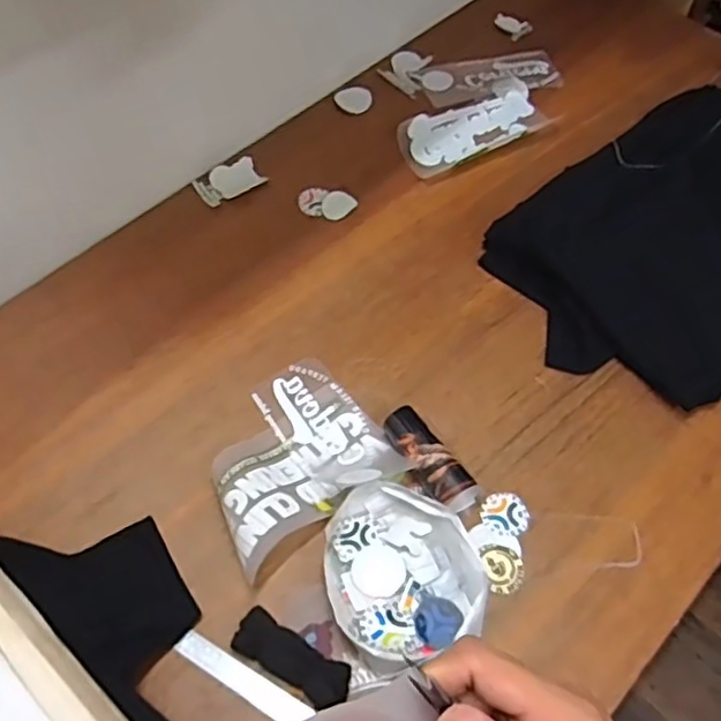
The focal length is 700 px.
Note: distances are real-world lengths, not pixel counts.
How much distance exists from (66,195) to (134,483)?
0.469 metres

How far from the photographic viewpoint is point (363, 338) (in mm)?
954

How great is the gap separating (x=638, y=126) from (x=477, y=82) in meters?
0.289

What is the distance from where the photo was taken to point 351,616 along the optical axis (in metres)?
0.732

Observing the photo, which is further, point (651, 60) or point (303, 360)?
point (651, 60)

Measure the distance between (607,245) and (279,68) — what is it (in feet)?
1.960

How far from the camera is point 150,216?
1.115 meters

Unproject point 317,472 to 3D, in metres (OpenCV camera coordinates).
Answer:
(-0.052, 0.136, 0.842)

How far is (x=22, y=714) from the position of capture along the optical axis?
0.537 meters

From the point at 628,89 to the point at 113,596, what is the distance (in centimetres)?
112.9

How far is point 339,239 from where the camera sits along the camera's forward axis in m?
1.056

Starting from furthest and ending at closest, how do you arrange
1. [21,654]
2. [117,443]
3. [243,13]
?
[243,13] > [117,443] > [21,654]

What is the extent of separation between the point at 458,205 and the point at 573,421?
0.392 m

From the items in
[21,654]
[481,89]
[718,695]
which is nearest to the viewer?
[21,654]

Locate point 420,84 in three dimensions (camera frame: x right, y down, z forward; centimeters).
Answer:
(10.5, -48.4, 127.4)

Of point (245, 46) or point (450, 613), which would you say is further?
point (245, 46)

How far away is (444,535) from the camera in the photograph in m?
0.777

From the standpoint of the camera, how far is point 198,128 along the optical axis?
1.120m

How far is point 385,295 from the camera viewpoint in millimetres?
992

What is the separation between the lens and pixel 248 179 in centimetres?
112.0

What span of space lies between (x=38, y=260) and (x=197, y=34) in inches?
16.03

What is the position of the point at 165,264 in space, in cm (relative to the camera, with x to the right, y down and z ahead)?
(-28.4, -13.8, 103.1)

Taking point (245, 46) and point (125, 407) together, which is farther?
point (245, 46)
